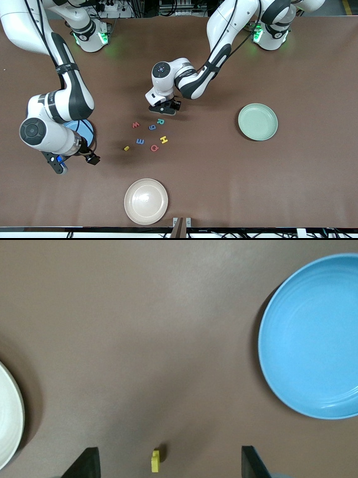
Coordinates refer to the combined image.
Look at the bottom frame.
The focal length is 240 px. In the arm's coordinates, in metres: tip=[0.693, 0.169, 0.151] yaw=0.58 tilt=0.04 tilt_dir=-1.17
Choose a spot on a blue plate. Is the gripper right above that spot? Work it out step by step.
Blue plate: pixel (325, 334)
Going straight down, the gripper lands at: (178, 390)
Offset right in the picture ≈ 0.190 m
Offset up in the picture ≈ 0.071 m
Picture right, in the arm's axes = (cos(yaw), sin(yaw)) = (cos(0.58), sin(0.58)) = (0.836, 0.548)
Picture up, in the arm's axes = (-sin(yaw), cos(yaw)) = (-0.548, 0.836)
Move = offset right · picture right + offset up · picture up = 0.190 · (0.836, 0.548) + 0.071 · (-0.548, 0.836) = (0.120, 0.163) m
Target = tip + move = (0.693, 0.169) + (0.120, 0.163) = (0.813, 0.332) m
Length of the move = √(0.120² + 0.163²) = 0.202 m
Lined up (within 0.02 m)? 0.202 ≥ 0.02, so no
